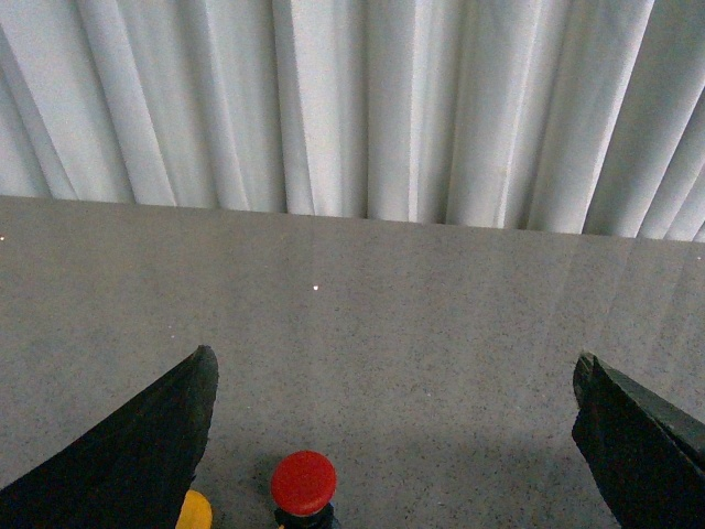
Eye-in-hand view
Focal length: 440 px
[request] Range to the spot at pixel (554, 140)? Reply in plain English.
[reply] The spot at pixel (554, 140) has a depth from the camera of 619 millimetres.
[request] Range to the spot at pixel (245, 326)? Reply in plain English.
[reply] The spot at pixel (245, 326) has a depth from the camera of 492 millimetres.
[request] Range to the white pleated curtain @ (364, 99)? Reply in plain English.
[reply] The white pleated curtain @ (364, 99) has a depth from the camera of 632 millimetres.
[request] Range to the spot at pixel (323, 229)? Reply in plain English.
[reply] The spot at pixel (323, 229) has a depth from the camera of 705 millimetres.
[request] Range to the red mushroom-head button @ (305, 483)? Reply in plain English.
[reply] The red mushroom-head button @ (305, 483) has a depth from the camera of 251 millimetres.
